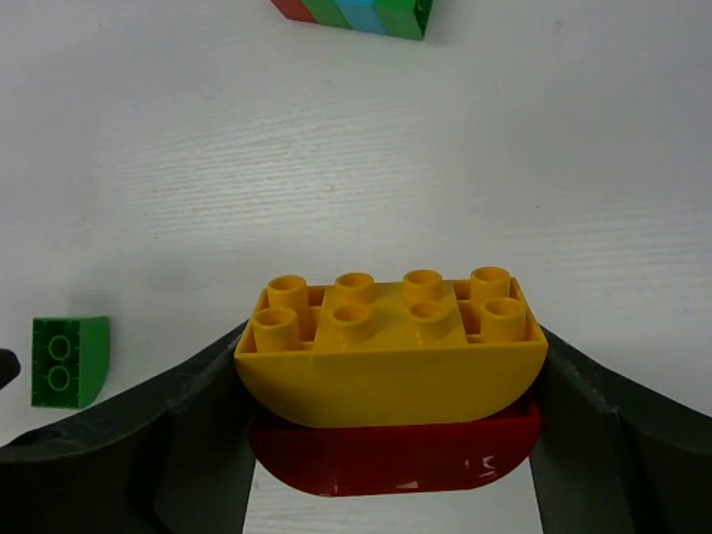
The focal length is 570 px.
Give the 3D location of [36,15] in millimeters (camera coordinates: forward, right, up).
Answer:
(341, -189, 150)

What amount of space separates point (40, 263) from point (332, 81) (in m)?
0.199

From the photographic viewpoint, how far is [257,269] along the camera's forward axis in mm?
300

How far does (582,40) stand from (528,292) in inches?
4.77

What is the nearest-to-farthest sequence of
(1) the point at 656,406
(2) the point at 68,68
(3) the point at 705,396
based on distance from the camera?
1. (1) the point at 656,406
2. (3) the point at 705,396
3. (2) the point at 68,68

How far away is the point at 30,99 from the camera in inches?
13.43

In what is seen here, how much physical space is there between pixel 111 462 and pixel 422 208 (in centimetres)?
22.2

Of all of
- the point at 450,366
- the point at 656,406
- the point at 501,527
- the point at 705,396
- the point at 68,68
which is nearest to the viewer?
the point at 656,406

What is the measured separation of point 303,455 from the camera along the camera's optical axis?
125 millimetres

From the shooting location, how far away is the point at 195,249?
310mm

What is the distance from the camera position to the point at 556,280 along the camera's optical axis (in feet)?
0.848

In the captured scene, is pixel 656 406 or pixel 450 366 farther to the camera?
pixel 450 366

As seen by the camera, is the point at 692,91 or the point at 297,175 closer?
the point at 692,91

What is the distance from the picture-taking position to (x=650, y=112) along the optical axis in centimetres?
24.8

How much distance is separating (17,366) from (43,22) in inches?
8.45

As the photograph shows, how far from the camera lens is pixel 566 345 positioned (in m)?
0.118

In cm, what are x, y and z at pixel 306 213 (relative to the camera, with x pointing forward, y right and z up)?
(29.3, -2.5, 2.8)

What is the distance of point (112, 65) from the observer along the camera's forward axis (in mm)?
326

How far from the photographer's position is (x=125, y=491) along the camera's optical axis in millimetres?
74

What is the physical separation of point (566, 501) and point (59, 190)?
12.79 inches

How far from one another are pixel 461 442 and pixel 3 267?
12.68 inches

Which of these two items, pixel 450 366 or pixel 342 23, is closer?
pixel 450 366

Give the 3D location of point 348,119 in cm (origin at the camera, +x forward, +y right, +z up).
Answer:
(28.7, -0.4, 7.5)
